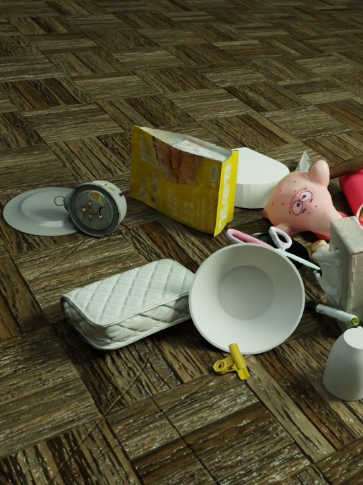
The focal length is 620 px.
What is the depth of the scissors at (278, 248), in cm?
106.8
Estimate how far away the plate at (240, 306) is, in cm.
94.2
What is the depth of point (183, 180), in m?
1.165
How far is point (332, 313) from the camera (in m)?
0.979
